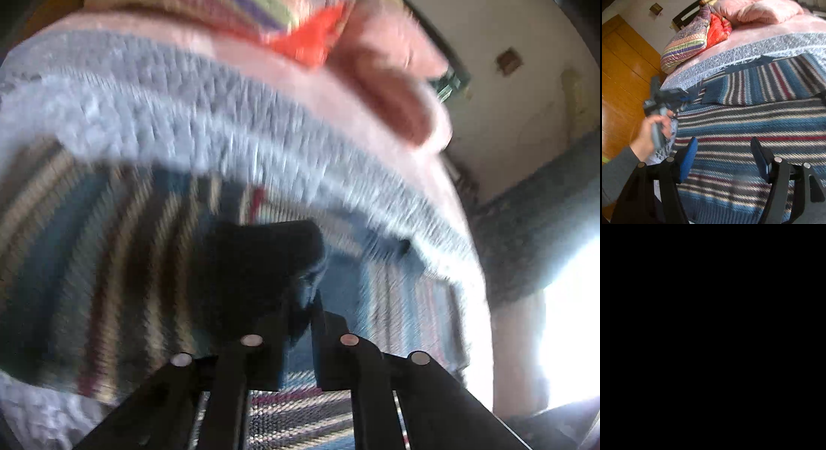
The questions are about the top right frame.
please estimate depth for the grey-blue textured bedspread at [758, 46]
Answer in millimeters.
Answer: 396
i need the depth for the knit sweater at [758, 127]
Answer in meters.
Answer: 0.228
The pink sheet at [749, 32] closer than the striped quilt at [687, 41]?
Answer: Yes.
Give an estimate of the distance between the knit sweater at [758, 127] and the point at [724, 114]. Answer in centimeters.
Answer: 10.6
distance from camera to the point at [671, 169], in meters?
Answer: 0.065
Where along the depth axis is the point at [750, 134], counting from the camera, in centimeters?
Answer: 23.1
